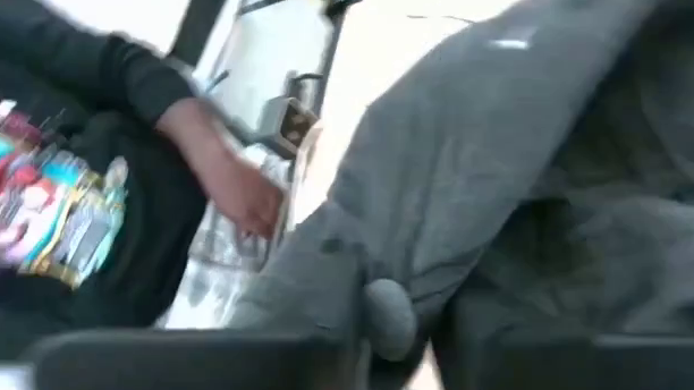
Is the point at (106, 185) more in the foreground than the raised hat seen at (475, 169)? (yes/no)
No
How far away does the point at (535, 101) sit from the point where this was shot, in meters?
0.085 meters.
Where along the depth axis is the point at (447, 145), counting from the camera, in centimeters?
8.7 centimeters from the camera.
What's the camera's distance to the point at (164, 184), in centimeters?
Estimated at 57.2 centimeters.
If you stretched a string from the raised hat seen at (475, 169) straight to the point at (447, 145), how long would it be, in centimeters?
It's about 0.9 centimeters.
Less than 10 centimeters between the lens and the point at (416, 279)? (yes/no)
Yes
